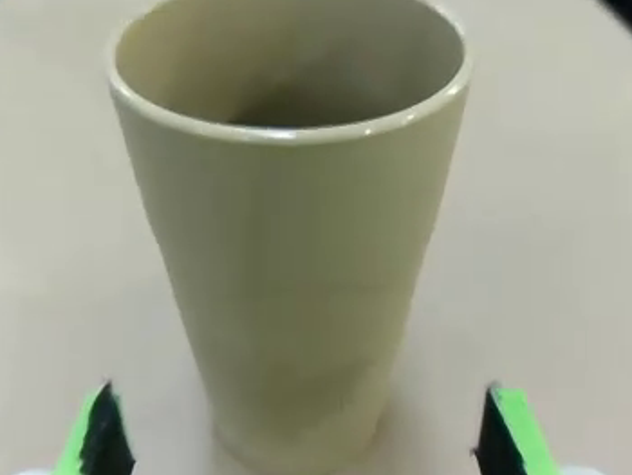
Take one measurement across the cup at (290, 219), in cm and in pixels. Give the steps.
Actual size ≈ 7.3 cm
Opposite edges: (136, 180), (425, 254)
Apparent size = √((425 - 136)² + (254 - 180)²) = 298 px
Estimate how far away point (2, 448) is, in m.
0.234
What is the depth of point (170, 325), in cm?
28.5
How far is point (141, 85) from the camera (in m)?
0.160
